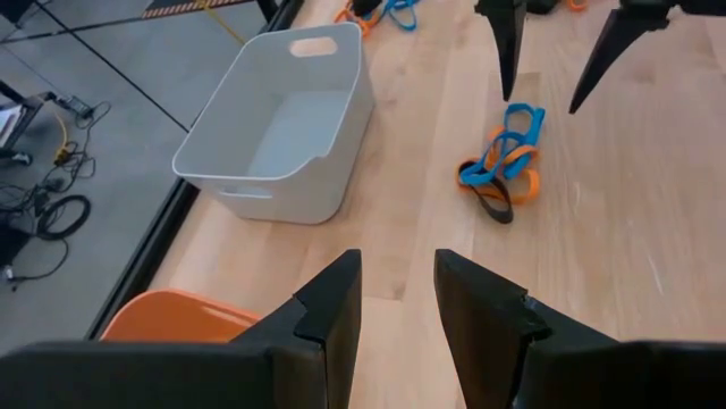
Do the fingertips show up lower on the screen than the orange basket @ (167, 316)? No.
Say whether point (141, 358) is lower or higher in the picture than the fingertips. Point (141, 358) is lower in the picture.
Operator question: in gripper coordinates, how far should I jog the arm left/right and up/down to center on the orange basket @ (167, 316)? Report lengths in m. Move the gripper 0.154 meters to the left and 0.107 meters down.
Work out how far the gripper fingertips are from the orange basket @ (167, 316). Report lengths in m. 0.224 meters from the fingertips.
